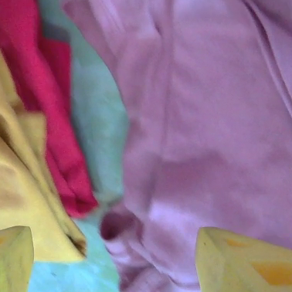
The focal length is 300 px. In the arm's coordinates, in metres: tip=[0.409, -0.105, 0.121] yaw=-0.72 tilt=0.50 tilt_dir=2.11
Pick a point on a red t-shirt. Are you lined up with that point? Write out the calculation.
Red t-shirt: pixel (40, 74)
Going straight down, the gripper lands at: (194, 124)
Gap right in the picture ≈ -0.081 m
Gap up in the picture ≈ 0.029 m
Picture right, in the arm's axes = (cos(yaw), sin(yaw)) = (cos(-0.72), sin(-0.72)) = (0.752, -0.659)
Picture up, in the arm's axes = (-sin(yaw), cos(yaw)) = (0.659, 0.752)
Move = gap right · picture right + gap up · picture up = -0.081 · (0.752, -0.659) + 0.029 · (0.659, 0.752) = (-0.042, 0.075) m
Target = tip + move = (0.409, -0.105) + (-0.042, 0.075) = (0.367, -0.030) m
Length of the move = √((-0.042)² + 0.075²) = 0.086 m
Lined up (within 0.02 m)? 0.086 ≥ 0.02, so no
